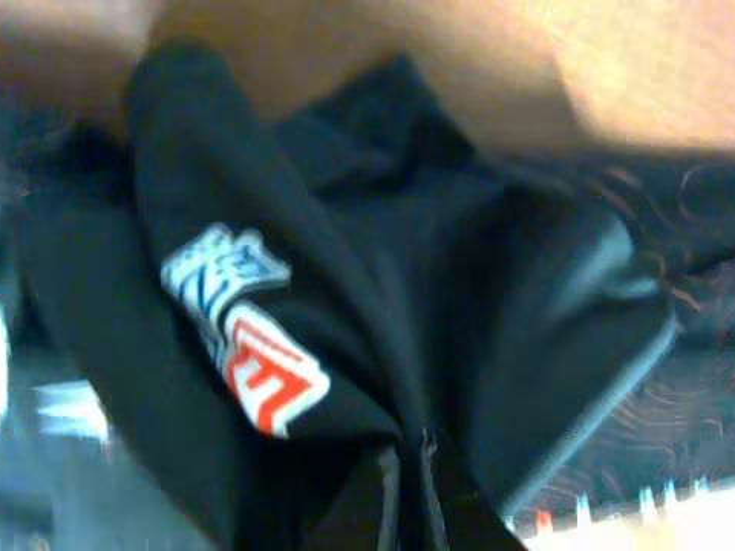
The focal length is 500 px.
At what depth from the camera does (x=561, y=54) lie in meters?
0.184

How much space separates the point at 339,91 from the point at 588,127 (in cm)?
10.7

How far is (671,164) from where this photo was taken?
222 millimetres

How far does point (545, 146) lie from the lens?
0.658ft

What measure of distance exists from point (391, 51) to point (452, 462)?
0.467 ft

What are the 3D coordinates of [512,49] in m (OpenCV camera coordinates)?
(0.054, -0.083, 0.179)

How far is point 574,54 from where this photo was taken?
0.609ft

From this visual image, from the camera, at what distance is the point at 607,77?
19.3 centimetres

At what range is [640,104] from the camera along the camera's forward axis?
0.665ft

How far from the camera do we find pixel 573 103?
0.195m

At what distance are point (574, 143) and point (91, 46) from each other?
0.578ft

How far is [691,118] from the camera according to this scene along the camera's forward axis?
8.36 inches

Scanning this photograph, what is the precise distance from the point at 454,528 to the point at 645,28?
8.21 inches

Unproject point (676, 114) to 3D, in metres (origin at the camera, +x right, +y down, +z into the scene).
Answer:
(0.137, -0.072, 0.209)

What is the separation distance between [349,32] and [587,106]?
0.334 ft

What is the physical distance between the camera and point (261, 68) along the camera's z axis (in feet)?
0.535

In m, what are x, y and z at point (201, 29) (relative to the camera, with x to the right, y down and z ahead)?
(-0.050, -0.074, 0.155)
